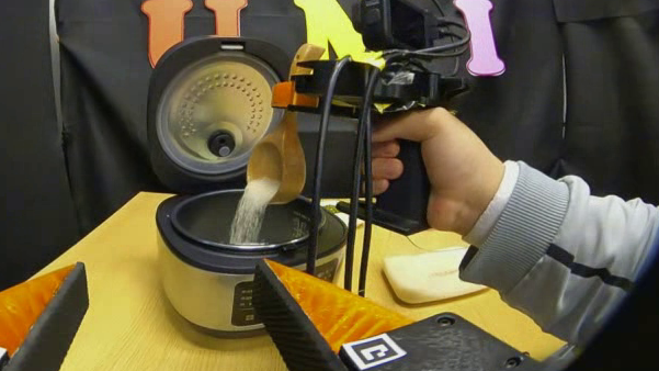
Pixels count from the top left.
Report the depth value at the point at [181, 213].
Roughly 16.7 inches from the viewpoint.
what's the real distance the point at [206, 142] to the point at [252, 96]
I get 4.0 inches.
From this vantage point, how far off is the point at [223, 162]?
Looks like 19.9 inches.
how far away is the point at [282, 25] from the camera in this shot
34.3 inches from the camera.
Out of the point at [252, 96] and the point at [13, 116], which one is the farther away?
Looks like the point at [13, 116].
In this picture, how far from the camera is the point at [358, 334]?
Maybe 4.1 inches.
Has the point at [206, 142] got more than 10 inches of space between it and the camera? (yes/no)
Yes.
